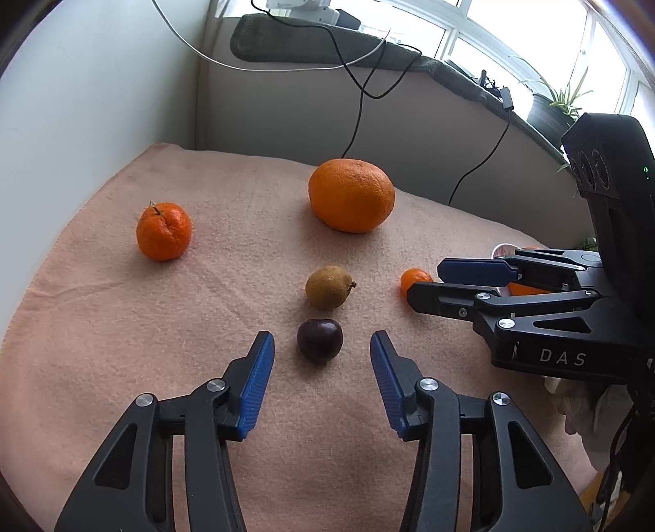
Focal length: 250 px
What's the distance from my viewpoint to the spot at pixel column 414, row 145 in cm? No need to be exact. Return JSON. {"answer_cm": 37}
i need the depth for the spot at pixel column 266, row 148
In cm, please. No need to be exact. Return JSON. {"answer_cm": 38}
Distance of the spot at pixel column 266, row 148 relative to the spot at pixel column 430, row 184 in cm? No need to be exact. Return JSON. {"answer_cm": 30}
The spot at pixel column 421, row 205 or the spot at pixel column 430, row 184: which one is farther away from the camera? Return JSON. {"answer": "spot at pixel column 430, row 184"}
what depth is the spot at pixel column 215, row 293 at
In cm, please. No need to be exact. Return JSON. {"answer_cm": 14}
